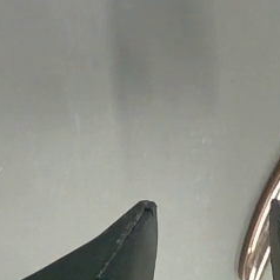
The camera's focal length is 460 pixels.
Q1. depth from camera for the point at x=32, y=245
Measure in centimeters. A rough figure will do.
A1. 20 cm.

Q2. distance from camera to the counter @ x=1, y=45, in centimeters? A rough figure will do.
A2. 17 cm.

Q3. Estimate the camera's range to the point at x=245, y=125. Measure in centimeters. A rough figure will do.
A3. 20 cm.

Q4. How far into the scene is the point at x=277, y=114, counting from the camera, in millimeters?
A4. 205 mm.

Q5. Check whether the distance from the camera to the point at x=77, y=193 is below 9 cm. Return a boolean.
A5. False

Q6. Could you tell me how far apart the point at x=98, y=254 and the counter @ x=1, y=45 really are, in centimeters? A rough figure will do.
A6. 10 cm.

